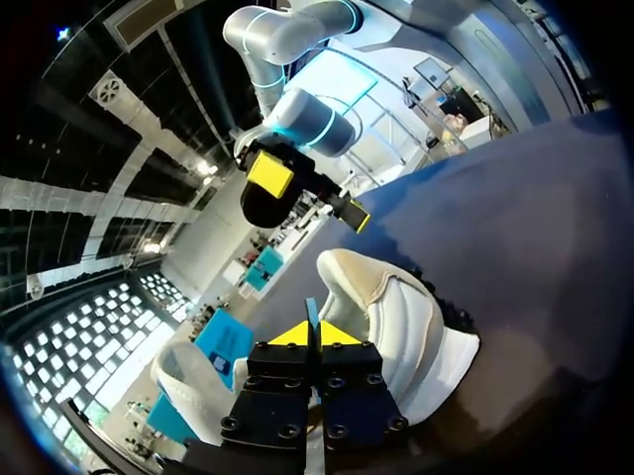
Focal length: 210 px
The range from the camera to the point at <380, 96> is 100 in.
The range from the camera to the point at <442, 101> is 62 in.
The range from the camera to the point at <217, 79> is 146 in.
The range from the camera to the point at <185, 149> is 200 in.
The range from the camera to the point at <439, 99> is 65 in.
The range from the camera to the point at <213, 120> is 201 in.
